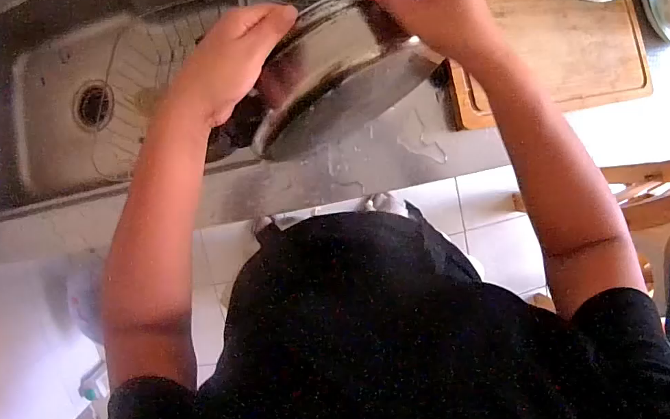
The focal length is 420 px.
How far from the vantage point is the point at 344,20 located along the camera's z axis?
0.316 m

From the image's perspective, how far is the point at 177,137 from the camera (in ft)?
0.958

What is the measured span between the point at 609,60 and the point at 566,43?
9.2cm

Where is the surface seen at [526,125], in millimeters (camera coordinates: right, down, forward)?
(151, -65, 301)

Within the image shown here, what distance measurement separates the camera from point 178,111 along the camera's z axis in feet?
0.940

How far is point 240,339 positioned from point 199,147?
0.256 meters

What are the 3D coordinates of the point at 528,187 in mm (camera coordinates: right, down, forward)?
(167, -18, 335)

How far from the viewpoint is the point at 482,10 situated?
272mm

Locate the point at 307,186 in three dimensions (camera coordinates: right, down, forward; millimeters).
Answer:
(-39, -32, 590)

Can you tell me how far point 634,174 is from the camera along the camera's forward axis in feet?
3.961

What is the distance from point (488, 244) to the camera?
145.7cm

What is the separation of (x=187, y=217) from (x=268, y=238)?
0.181 metres

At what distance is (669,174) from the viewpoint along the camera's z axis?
3.444ft

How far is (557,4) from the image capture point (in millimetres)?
536

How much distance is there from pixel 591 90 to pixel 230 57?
0.555 metres

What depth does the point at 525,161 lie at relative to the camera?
325mm
